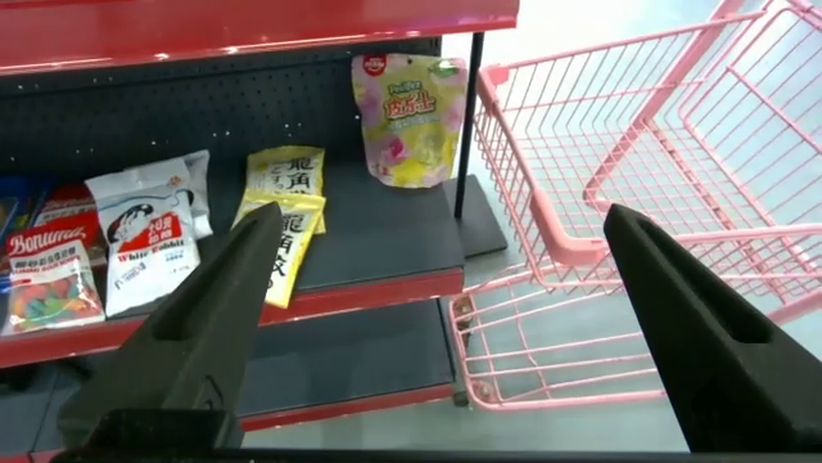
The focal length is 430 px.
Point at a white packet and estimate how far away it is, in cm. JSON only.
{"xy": [144, 212], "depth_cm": 62.6}
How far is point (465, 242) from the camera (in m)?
1.224
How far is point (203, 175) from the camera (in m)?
0.706
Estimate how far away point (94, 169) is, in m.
0.721
